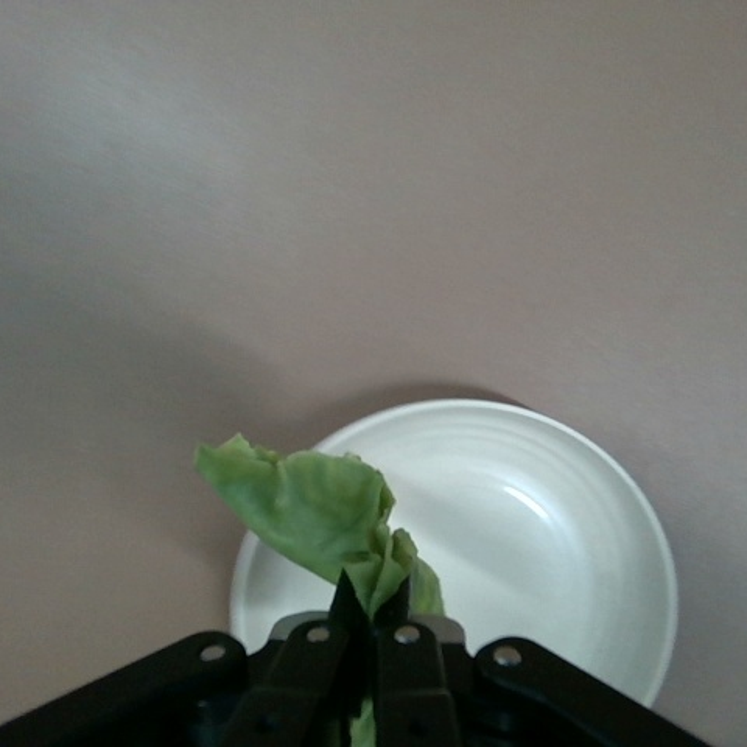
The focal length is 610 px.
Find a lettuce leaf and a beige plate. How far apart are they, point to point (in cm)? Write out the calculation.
Lettuce leaf: at (310, 514), depth ≈ 14.8 cm
Beige plate: at (598, 529), depth ≈ 28.1 cm
Difference in the image plane ≈ 11.7 cm
Depth difference = 28.1 - 14.8 = 13.3 cm
Total distance = √(difference in the image plane² + depth difference²) = √(11.7² + 13.3²) = 17.7 cm
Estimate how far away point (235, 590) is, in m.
0.28
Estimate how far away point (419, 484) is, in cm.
28.3
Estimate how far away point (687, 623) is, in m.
0.30
